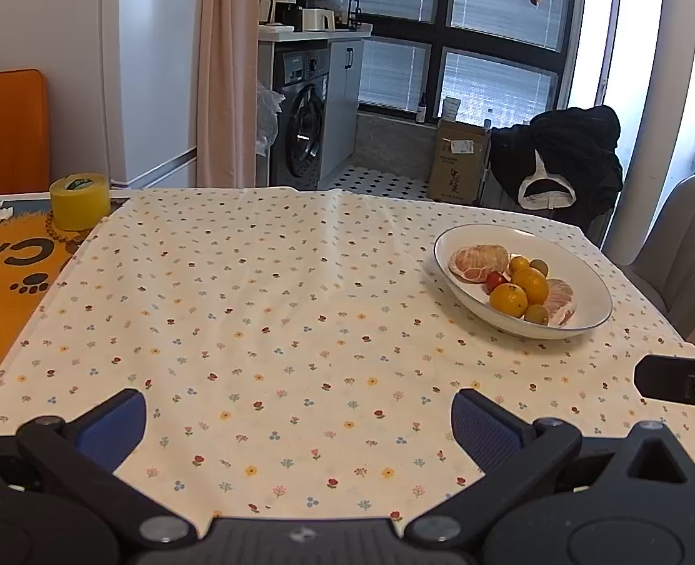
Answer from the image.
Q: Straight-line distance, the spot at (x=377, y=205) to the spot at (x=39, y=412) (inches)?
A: about 20.0 in
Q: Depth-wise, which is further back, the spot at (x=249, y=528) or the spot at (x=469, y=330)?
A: the spot at (x=469, y=330)
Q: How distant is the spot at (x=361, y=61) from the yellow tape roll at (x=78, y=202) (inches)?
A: about 99.9 in
